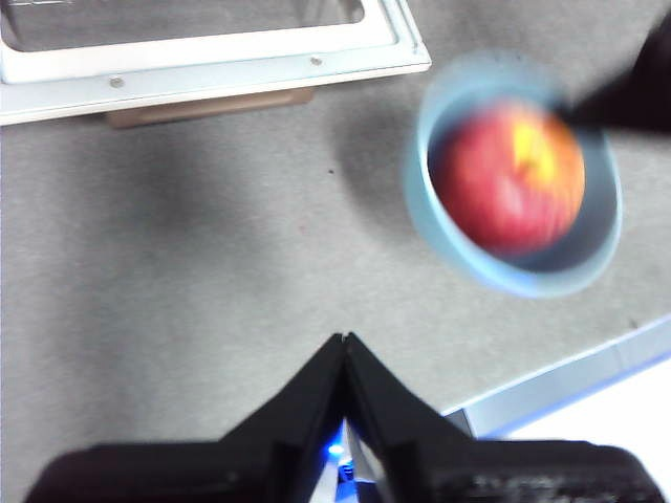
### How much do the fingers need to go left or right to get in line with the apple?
The lateral offset of the apple from the gripper fingertips is 9.3 cm to the right.

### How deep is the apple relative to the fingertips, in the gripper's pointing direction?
Depth-wise, along the approach, the apple lies in front of the fingers by 16.2 cm.

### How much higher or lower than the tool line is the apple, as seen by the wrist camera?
In the gripper frame, the vertical correction needed to align with the apple is 1.5 cm up.

